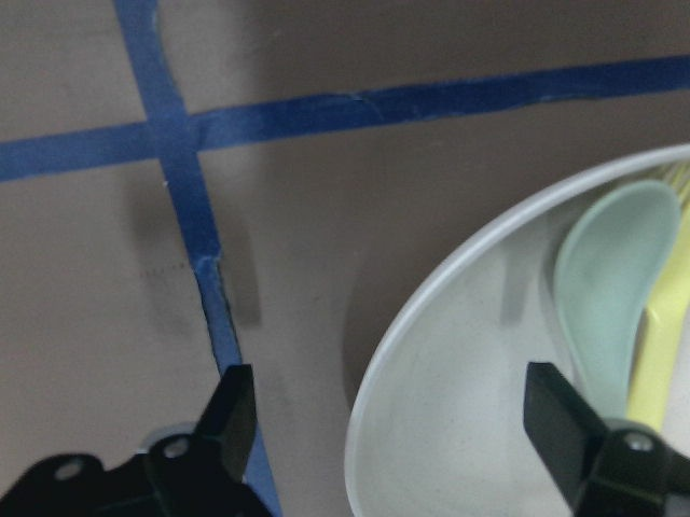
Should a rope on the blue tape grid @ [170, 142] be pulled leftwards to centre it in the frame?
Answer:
no
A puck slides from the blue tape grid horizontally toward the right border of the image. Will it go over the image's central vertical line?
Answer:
yes
